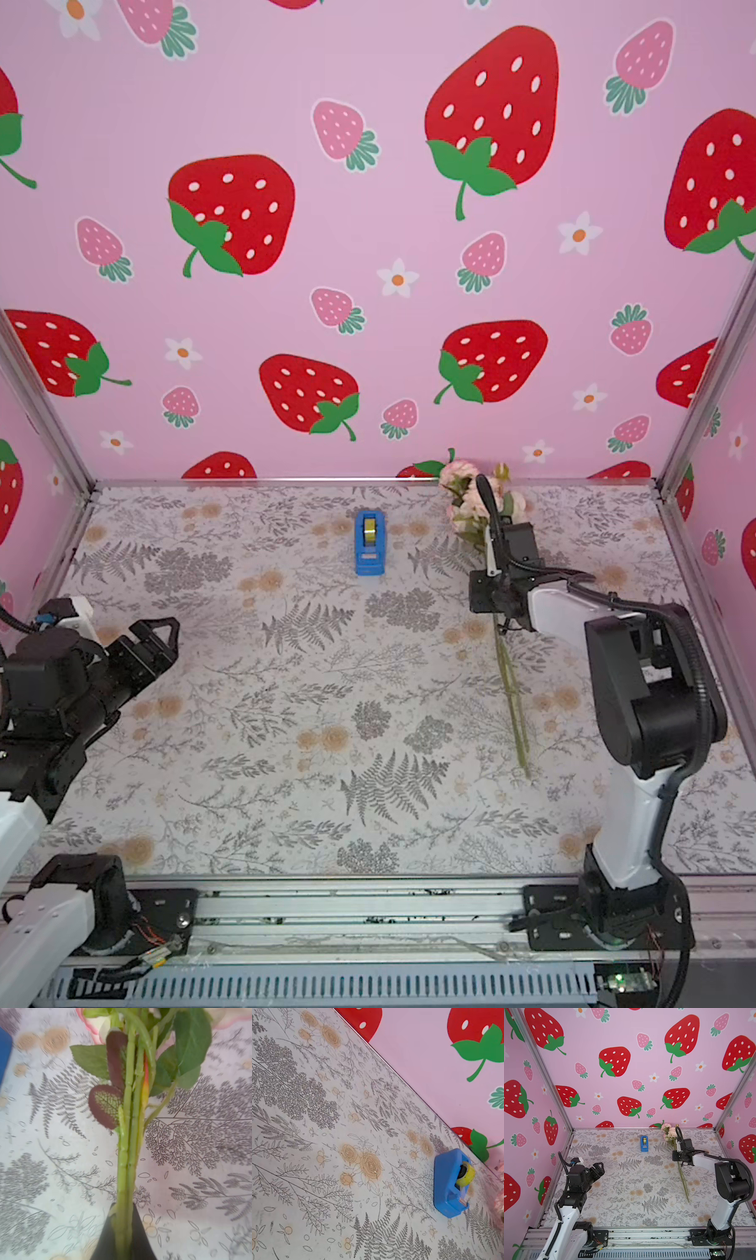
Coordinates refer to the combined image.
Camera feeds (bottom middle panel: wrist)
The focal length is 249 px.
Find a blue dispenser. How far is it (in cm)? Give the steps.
Position in the image: (452, 1182)
Edges: (433, 1182), (469, 1184)
Span in pixels = √((469 - 433)² + (1184 - 1182)²) = 36 px
Actual span ≈ 6.3 cm
Depth = focal length · actual span / span in pixels = 249 · 6.3 / 36 = 43.6 cm
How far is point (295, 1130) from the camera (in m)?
0.304
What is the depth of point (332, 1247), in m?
0.285
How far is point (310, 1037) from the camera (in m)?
0.375
